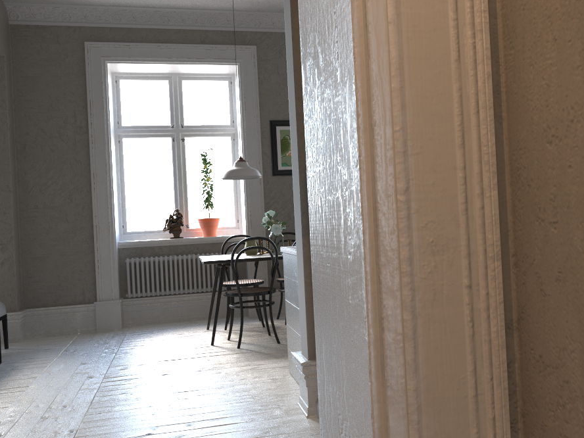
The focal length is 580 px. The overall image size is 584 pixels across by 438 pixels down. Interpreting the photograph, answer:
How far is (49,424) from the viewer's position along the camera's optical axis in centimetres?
321

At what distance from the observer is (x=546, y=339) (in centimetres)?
84

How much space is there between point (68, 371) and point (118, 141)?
291 centimetres

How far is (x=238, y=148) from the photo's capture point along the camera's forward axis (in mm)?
6756

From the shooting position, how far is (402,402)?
852 millimetres

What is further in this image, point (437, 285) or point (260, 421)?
point (260, 421)

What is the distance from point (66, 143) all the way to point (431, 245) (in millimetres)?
5836

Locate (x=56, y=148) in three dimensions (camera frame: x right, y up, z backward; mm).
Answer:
(-2382, 711, -6057)

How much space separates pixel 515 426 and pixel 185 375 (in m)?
3.41

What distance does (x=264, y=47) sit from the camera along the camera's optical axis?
21.2 ft

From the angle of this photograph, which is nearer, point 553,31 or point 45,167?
point 553,31

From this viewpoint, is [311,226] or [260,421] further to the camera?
[260,421]

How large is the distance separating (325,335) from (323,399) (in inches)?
5.9

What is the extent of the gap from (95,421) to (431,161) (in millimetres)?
2920

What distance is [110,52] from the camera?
20.1 feet

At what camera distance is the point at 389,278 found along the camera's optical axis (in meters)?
0.85

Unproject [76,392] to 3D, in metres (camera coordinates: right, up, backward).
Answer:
(-1.37, -1.11, -3.81)

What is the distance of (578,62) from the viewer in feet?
2.45

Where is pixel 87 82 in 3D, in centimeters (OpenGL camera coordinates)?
(-209, 140, -609)

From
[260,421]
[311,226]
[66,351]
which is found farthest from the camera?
[66,351]

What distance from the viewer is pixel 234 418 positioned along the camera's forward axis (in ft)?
10.1

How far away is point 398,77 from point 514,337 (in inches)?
17.9

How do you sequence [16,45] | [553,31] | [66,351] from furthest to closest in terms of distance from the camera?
1. [16,45]
2. [66,351]
3. [553,31]
